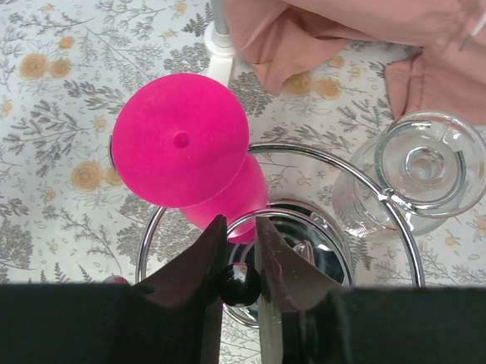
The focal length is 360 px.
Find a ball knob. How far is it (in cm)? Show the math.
Position in the image: (240, 280)
Endpoints: (240, 263), (240, 306)
Span in pixels = 306 − 263 = 43 px
Real span ≈ 1.3 cm
Distance = focal length × real span ÷ span in pixels = 360 × 1.3 ÷ 43 = 10.9 cm
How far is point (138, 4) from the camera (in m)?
0.496
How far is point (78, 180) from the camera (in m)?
0.448
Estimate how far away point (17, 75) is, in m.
0.487
